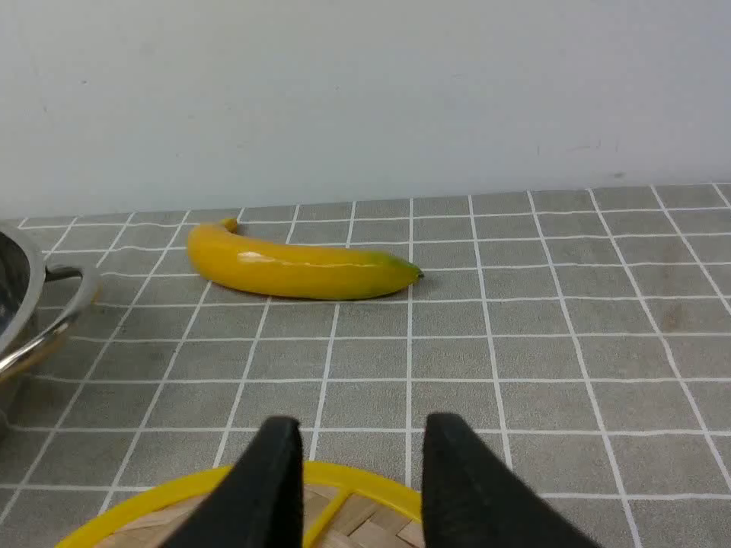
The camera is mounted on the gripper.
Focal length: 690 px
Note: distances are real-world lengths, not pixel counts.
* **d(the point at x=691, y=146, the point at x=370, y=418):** 351 mm.
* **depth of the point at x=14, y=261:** 393 mm.
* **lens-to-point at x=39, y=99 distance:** 543 mm.
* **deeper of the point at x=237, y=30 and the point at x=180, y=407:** The point at x=237, y=30.
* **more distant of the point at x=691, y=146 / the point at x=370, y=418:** The point at x=691, y=146.
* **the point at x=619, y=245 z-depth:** 477 mm.
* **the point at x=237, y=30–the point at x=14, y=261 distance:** 232 mm.
